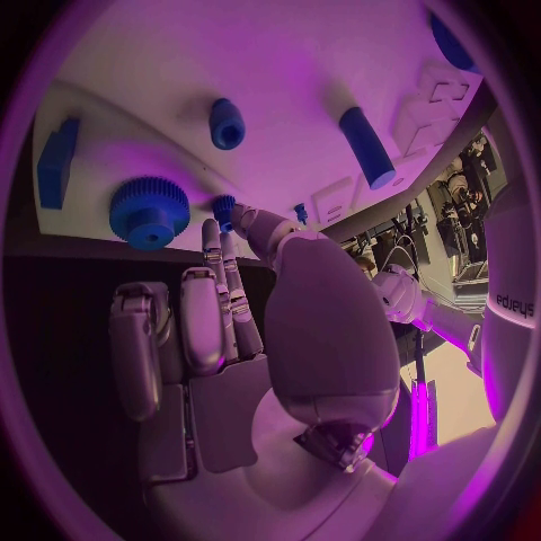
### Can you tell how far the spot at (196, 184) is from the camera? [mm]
The range from the camera to the spot at (196, 184) is 100 millimetres.

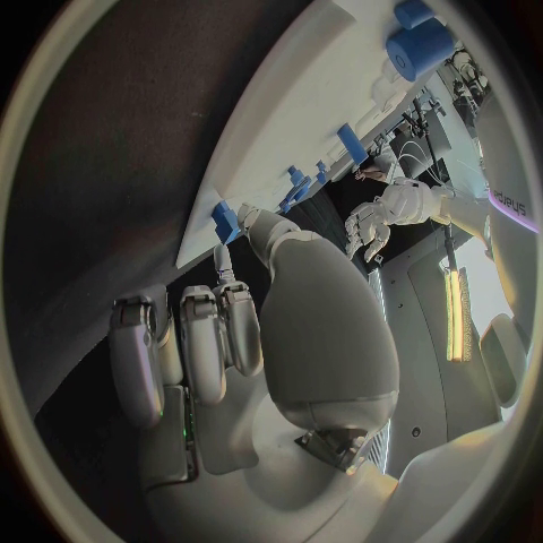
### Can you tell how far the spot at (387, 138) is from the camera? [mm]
The range from the camera to the spot at (387, 138) is 859 millimetres.

